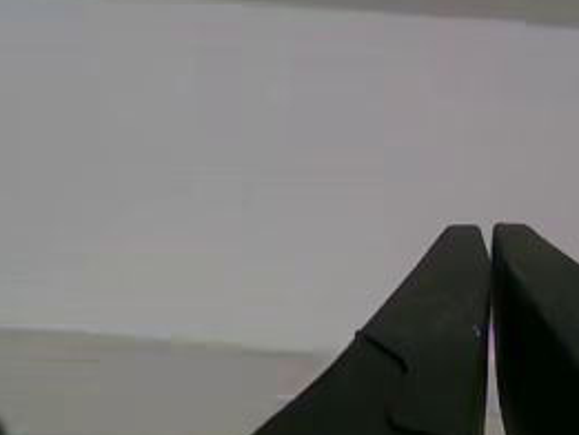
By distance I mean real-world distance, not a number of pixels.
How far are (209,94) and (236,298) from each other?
0.484 feet

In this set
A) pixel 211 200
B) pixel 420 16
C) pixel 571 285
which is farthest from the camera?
pixel 211 200

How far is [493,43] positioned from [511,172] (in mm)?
84

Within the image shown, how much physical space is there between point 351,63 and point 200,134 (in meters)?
0.104

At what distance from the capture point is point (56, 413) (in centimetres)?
56.3

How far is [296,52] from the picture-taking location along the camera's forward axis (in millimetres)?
507

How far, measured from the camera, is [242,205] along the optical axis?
0.564 meters

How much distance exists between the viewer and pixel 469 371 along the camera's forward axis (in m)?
0.067

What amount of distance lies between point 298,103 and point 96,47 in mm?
121

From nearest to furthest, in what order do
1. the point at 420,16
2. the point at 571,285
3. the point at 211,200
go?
the point at 571,285 → the point at 420,16 → the point at 211,200

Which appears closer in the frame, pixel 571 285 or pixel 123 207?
pixel 571 285

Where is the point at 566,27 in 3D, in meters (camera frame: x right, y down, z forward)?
(0.161, -0.109, 0.483)

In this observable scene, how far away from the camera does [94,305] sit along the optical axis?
2.006 ft

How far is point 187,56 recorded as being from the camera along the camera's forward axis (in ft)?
1.690

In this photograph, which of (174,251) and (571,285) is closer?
(571,285)

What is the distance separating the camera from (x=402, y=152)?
0.535 m

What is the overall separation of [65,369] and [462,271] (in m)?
0.547

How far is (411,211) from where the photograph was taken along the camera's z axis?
0.558 metres

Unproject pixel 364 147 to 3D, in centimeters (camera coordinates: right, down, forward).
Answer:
(4.7, -4.3, 53.5)

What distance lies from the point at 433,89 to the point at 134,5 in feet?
0.591

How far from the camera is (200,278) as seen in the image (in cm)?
59.5

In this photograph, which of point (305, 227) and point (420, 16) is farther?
point (305, 227)

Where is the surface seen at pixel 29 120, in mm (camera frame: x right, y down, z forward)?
(-155, -60, 546)
